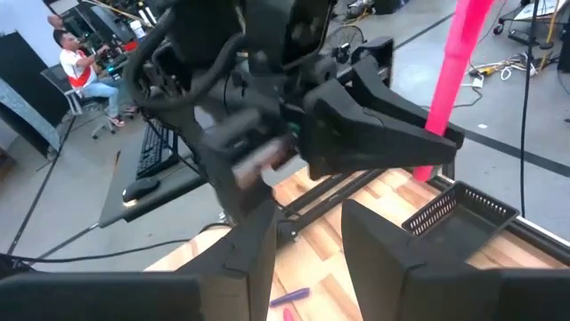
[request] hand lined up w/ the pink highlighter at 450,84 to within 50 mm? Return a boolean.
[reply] false
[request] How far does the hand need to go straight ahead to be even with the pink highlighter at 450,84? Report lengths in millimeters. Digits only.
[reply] 46
